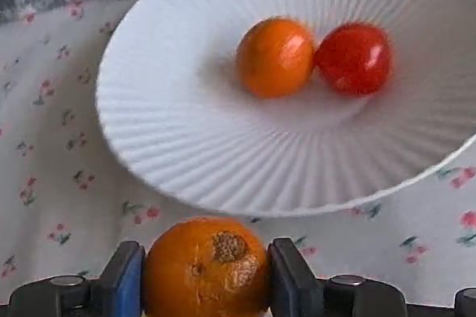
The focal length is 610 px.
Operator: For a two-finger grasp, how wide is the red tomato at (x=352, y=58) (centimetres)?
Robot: 3.8 cm.
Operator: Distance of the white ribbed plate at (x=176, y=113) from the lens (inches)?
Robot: 12.2 in.
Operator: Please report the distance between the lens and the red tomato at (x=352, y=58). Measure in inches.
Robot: 11.3 in.
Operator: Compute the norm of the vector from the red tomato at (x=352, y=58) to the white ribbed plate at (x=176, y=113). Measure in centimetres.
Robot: 9.3 cm.
